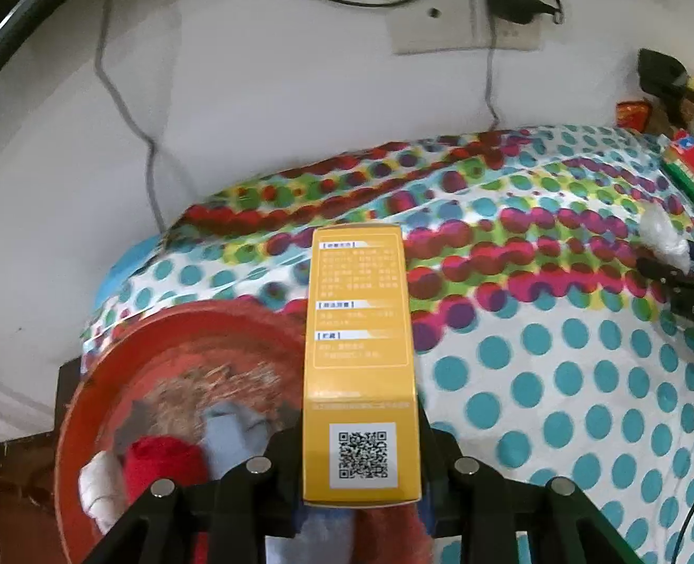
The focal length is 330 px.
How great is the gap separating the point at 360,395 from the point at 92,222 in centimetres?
40.3

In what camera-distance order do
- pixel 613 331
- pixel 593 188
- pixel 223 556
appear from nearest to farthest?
1. pixel 223 556
2. pixel 613 331
3. pixel 593 188

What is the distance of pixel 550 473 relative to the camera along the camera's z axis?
0.478ft

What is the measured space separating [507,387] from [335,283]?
0.155 metres

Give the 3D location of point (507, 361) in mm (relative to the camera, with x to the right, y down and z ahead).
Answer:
(109, 52, 194)

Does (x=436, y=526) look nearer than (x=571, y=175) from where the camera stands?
Yes

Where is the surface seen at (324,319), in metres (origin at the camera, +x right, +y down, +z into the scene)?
(-0.006, 0.010, 0.091)

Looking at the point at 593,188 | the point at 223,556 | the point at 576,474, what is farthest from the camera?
the point at 593,188

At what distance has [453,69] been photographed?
0.891 feet

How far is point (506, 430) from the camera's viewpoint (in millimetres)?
169

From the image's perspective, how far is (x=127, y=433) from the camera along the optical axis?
217mm

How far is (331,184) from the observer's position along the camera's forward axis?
0.327m

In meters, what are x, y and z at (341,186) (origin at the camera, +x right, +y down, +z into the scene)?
(-0.006, -0.099, 0.324)

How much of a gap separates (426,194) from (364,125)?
0.341ft

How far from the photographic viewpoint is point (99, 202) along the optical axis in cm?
28.8

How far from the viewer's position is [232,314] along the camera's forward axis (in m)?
0.216

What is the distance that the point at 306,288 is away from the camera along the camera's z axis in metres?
0.257

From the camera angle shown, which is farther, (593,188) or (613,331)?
(593,188)

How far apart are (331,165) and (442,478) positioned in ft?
1.056

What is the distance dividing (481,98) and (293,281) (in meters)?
0.290

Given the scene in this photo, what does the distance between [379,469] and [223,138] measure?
1.057 feet

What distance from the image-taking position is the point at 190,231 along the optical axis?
12.04 inches

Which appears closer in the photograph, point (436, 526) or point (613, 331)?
point (436, 526)
